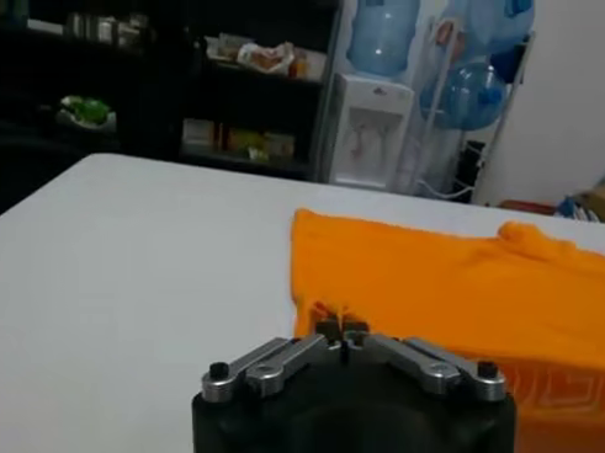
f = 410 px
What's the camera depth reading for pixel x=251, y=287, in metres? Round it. 0.4
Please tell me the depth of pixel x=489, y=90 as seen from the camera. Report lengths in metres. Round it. 1.6
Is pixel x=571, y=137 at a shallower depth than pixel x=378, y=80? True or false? false
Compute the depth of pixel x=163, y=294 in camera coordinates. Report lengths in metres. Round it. 0.4
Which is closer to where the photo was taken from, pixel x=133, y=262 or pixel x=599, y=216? pixel x=133, y=262
